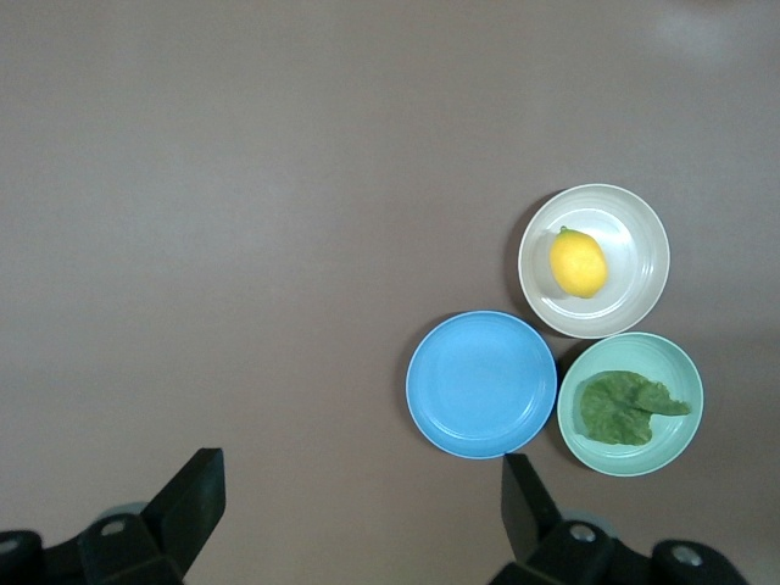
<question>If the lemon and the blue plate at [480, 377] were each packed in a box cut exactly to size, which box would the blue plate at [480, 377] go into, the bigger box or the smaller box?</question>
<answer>The bigger box</answer>
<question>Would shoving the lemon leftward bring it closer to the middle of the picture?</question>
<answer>Yes</answer>
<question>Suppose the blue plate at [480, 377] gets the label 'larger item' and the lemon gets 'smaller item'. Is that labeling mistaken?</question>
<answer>No</answer>
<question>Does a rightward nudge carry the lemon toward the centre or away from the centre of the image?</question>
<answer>Away from the centre</answer>
